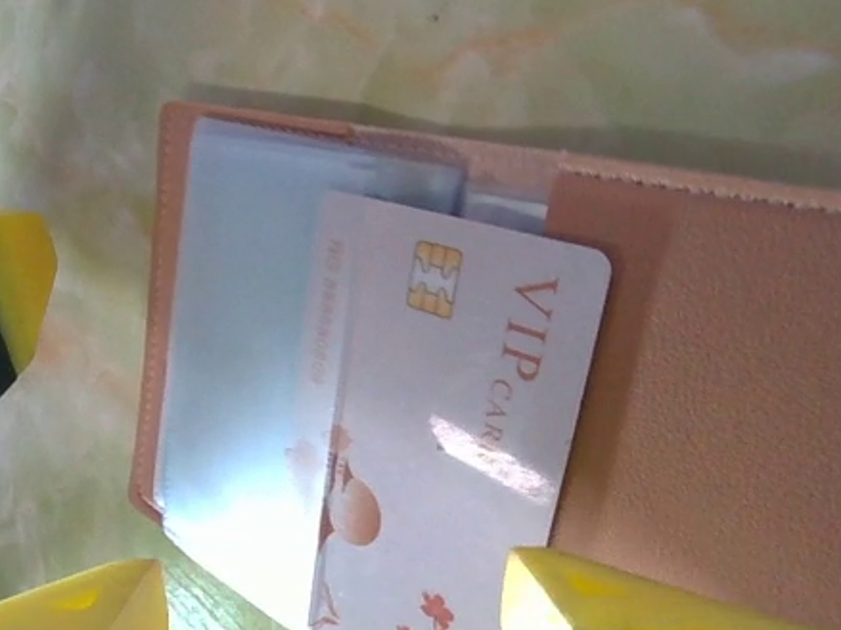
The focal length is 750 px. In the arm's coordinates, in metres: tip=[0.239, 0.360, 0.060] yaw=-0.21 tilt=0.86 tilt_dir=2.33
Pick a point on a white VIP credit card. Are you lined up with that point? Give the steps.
White VIP credit card: at (458, 449)
Where the gripper would land if it went straight down: (501, 516)
Gap right in the image ≈ -0.007 m
Gap up in the image ≈ 0.010 m
Image right, in the arm's axes = (cos(yaw), sin(yaw)) = (cos(-0.21), sin(-0.21)) = (0.978, -0.208)
Image up, in the arm's axes = (-sin(yaw), cos(yaw)) = (0.208, 0.978)
Move = gap right · image right + gap up · image up = -0.007 · (0.978, -0.208) + 0.010 · (0.208, 0.978) = (-0.005, 0.011) m
Goal = tip + move = (0.239, 0.360) + (-0.005, 0.011) = (0.234, 0.371) m
Length of the move = √((-0.005)² + 0.011²) = 0.012 m
Lined up (within 0.02 m)? 0.012 < 0.02, so yes
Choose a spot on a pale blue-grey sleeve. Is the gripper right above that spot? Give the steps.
Pale blue-grey sleeve: at (238, 316)
Where the gripper would land if it went straight down: (501, 516)
Gap right in the image ≈ -0.064 m
Gap up in the image ≈ 0.032 m
Image right, in the arm's axes = (cos(yaw), sin(yaw)) = (cos(-0.21), sin(-0.21)) = (0.978, -0.208)
Image up, in the arm's axes = (-sin(yaw), cos(yaw)) = (0.208, 0.978)
Move = gap right · image right + gap up · image up = -0.064 · (0.978, -0.208) + 0.032 · (0.208, 0.978) = (-0.056, 0.045) m
Goal = tip + move = (0.239, 0.360) + (-0.056, 0.045) = (0.183, 0.405) m
Length of the move = √((-0.056)² + 0.045²) = 0.072 m
Lined up (within 0.02 m)? 0.072 ≥ 0.02, so no
